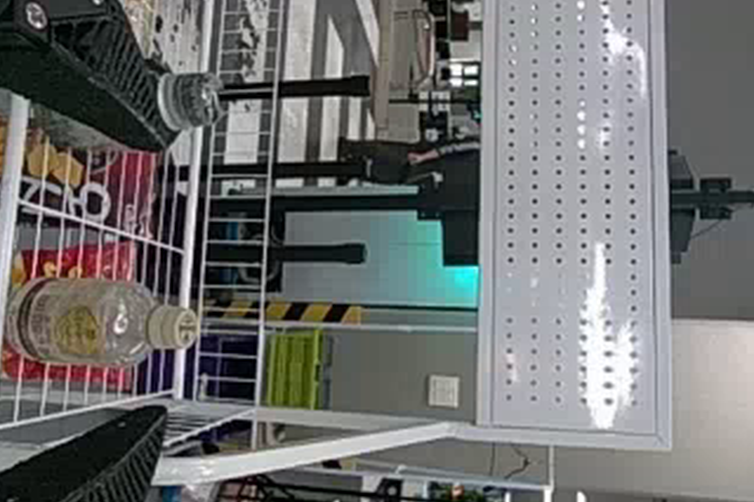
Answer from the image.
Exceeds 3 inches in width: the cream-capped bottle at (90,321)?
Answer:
No.
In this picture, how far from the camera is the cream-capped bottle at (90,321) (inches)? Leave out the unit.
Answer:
13.5
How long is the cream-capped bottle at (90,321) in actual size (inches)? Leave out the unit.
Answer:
5.1
